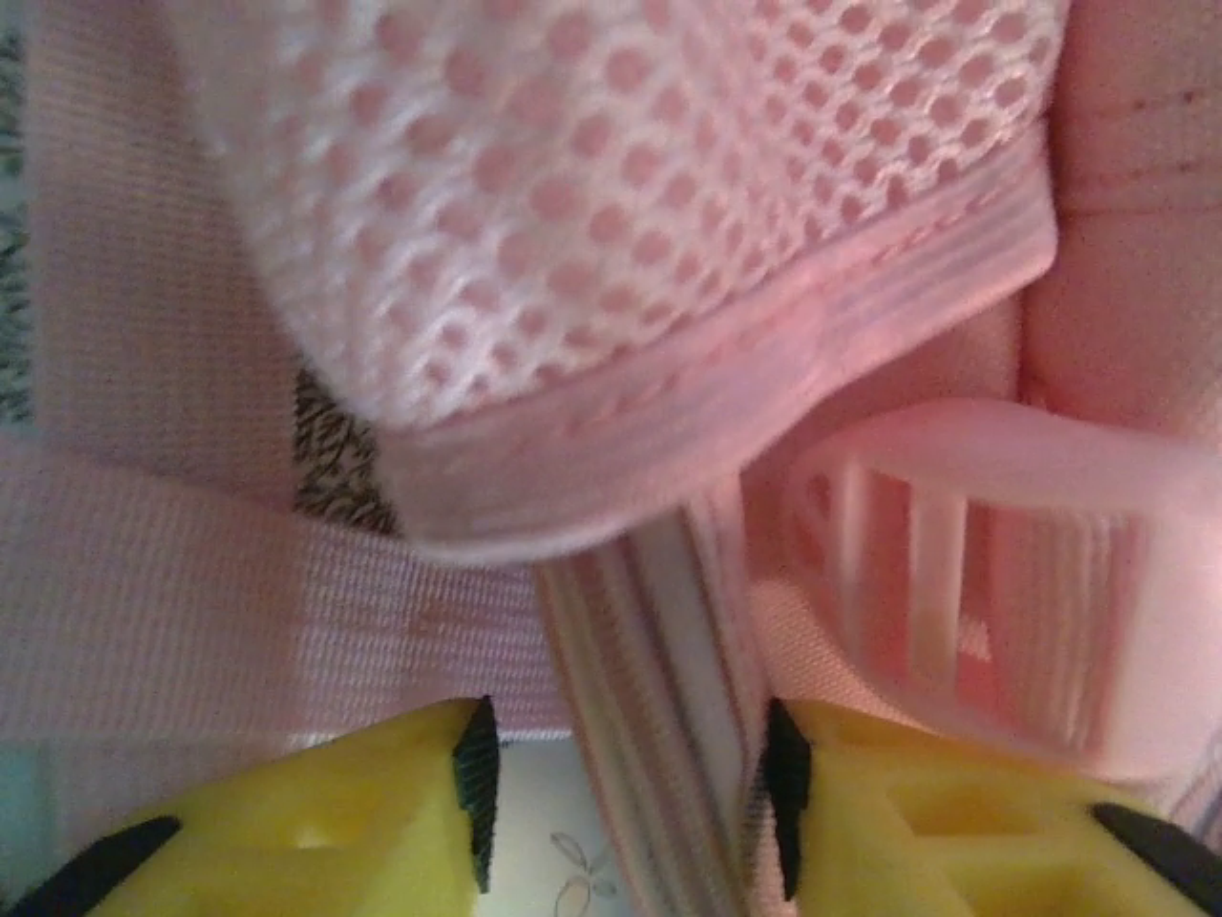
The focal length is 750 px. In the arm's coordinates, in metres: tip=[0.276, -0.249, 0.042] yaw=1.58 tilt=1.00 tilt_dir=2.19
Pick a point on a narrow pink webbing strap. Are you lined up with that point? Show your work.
Narrow pink webbing strap: at (163, 358)
Where the gripper would land if it went straight down: (631, 732)
Gap right in the picture ~ -0.045 m
Gap up in the picture ~ 0.044 m
Picture right, in the arm's axes = (cos(yaw), sin(yaw)) = (cos(1.58), sin(1.58)) = (-0.009, 1.000)
Picture up, in the arm's axes = (-sin(yaw), cos(yaw)) = (-1.000, -0.009)
Move = gap right * picture right + gap up * picture up = -0.045 * (-0.009, 1.000) + 0.044 * (-1.000, -0.009) = (-0.044, -0.045) m
Target = tip + move = (0.276, -0.249) + (-0.044, -0.045) = (0.232, -0.294) m
Distance to move = sqrt((-0.044)**2 + (-0.045)**2) = 0.063 m
Lined up (within 0.02 m)? 0.063 >= 0.02, so no
